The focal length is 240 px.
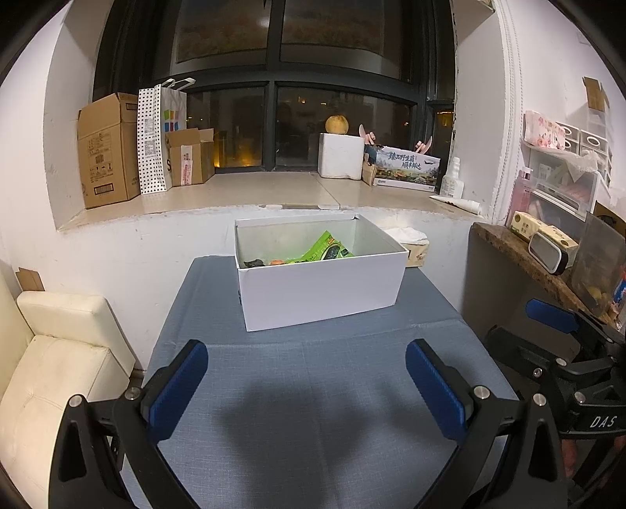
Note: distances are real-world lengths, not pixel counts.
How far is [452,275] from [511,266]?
0.391 metres

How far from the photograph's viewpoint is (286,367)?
0.323 m

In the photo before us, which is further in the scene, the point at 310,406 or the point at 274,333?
the point at 274,333

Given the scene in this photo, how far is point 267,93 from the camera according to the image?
809 millimetres

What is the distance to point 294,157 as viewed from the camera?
1010mm

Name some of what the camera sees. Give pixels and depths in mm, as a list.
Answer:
- white box (319, 289): 366 mm

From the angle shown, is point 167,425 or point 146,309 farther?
point 146,309

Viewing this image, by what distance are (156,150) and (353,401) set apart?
88.7 cm

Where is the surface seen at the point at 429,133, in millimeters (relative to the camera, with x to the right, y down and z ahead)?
(589, -666, 922)

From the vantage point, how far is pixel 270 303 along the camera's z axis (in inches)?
14.02

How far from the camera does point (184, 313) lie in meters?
0.397

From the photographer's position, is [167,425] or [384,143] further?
[384,143]

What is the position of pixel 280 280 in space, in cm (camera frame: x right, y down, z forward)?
(-4.0, 1.4, 33.8)

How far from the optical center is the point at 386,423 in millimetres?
247

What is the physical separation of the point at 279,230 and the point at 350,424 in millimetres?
401

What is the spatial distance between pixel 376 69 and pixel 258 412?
1.259 metres

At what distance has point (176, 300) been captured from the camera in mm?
429

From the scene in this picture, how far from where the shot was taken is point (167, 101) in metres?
0.592
